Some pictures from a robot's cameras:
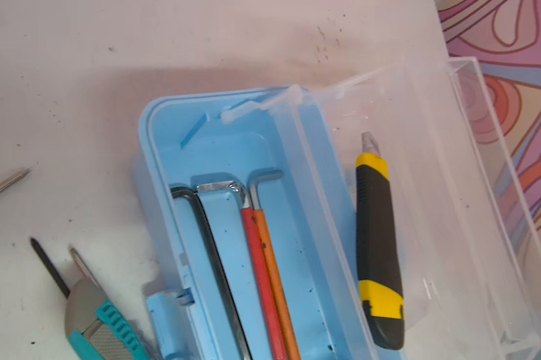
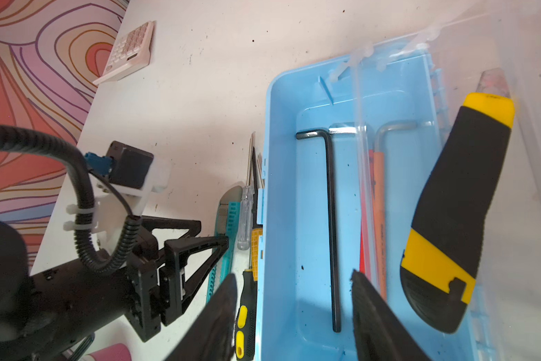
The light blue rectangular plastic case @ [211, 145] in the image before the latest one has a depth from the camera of 297 mm.
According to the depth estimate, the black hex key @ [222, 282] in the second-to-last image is 270 mm from the camera.
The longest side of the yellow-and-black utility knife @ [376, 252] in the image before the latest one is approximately 150 mm.
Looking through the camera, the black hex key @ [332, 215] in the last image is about 255 mm away.
